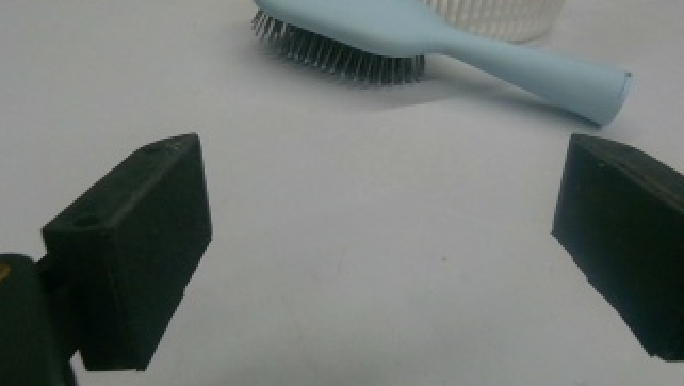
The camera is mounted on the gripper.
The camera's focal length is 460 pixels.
What's the depth to point (433,126)?
Around 24.9 cm
I need to know which of the brush @ (420,37) and point (258,39) is farther from the camera.
Point (258,39)
Let me know the depth of point (469,118).
Around 25.7 cm
Camera distance of point (533,335)?
Around 16.1 cm
